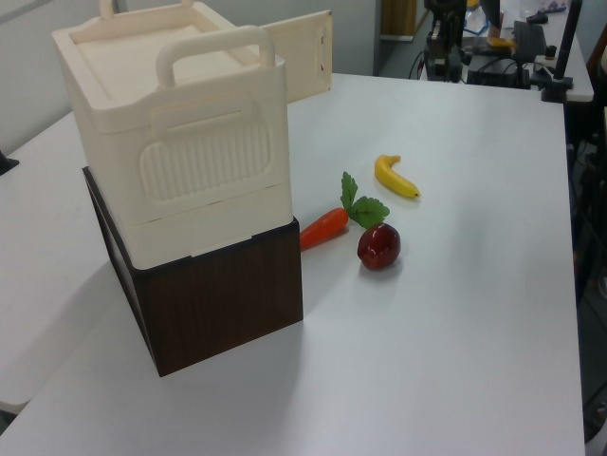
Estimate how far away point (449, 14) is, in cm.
104.7
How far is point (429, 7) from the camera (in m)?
1.033
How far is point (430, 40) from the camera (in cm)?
103.7
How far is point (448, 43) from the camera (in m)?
1.069
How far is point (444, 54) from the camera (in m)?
1.071
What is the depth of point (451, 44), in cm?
110.6
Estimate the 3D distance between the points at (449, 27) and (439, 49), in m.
0.044
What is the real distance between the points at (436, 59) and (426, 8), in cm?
10.0
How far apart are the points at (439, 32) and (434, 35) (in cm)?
1.4
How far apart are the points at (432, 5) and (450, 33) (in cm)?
6.5
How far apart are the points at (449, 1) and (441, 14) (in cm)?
2.5
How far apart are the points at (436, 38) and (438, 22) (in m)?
0.032
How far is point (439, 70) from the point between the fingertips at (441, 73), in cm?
1.7
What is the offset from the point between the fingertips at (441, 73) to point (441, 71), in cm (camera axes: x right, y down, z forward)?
-0.4, 0.1, -1.8
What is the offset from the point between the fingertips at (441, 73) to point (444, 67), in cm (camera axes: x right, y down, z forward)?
0.1, -0.6, -1.8
